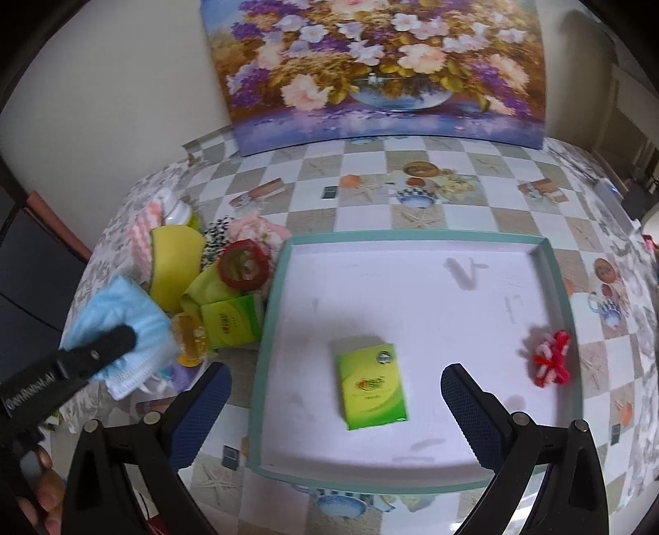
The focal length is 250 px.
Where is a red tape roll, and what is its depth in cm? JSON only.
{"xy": [245, 264], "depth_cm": 26.3}
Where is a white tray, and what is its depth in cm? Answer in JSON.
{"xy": [276, 296], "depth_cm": 23.4}
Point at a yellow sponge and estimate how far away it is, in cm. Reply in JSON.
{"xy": [173, 259], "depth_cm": 22.9}
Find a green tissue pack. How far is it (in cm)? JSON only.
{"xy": [373, 385], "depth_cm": 17.9}
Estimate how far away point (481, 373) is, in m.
0.19
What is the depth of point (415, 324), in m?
0.22
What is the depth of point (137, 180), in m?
0.57
